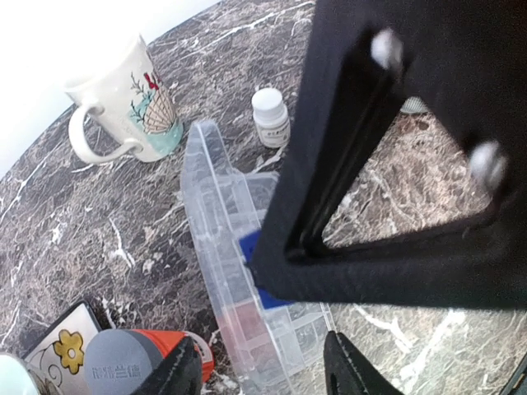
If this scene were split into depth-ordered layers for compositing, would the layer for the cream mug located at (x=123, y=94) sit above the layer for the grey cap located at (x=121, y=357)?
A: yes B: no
B
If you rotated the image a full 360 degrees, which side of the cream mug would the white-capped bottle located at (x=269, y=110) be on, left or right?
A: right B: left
A
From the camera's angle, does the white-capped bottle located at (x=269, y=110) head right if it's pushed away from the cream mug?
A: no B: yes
B
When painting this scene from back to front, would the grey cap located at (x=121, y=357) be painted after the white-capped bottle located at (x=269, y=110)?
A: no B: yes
B
